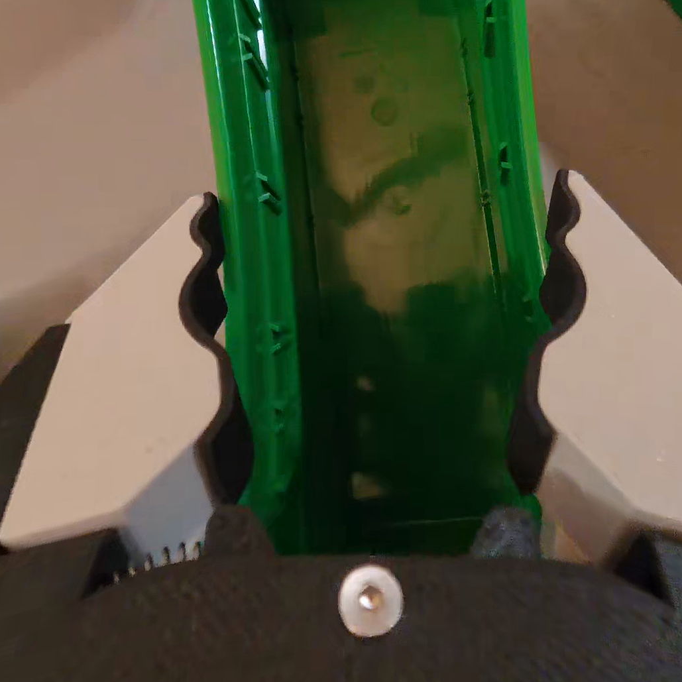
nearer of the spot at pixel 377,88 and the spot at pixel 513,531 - the spot at pixel 513,531
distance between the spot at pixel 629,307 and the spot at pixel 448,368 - 0.129 m
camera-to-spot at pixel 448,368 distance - 0.216 m
